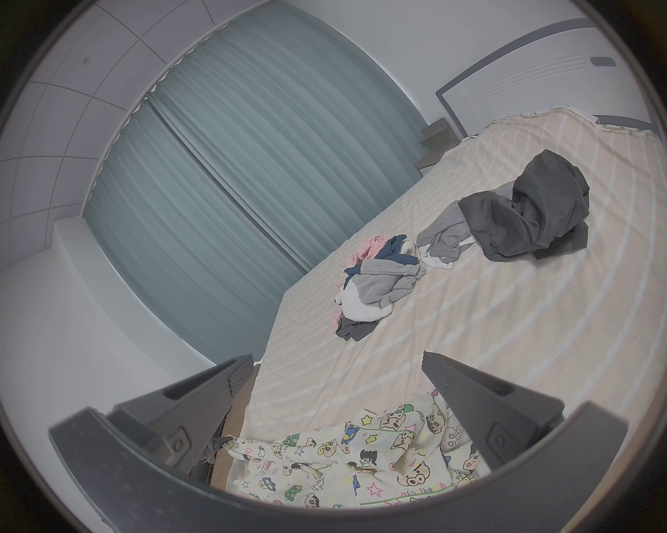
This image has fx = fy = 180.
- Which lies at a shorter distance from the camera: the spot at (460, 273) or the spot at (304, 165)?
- the spot at (460, 273)
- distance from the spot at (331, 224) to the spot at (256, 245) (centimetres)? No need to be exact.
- approx. 64 cm
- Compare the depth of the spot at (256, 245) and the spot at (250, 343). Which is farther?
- the spot at (250, 343)
